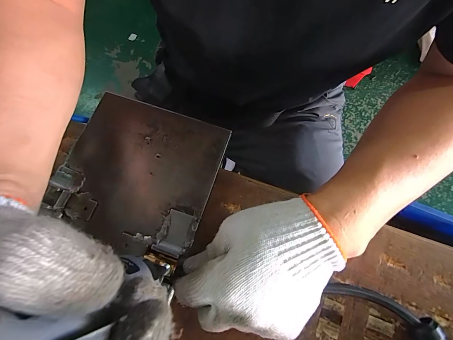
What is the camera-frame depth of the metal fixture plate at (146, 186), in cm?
28.4
